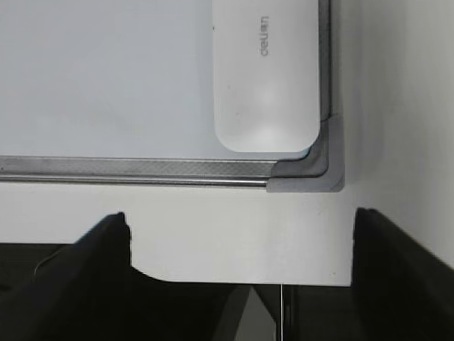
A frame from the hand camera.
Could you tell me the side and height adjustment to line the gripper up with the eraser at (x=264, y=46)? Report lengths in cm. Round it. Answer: The sideways and vertical offset from the gripper's axis to the eraser at (x=264, y=46) is 2 cm right and 1 cm up.
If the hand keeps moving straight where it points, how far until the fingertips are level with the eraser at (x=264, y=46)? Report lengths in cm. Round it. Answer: Projected onto the approach axis, the distance from the fingertips to the eraser at (x=264, y=46) comes to 18 cm.
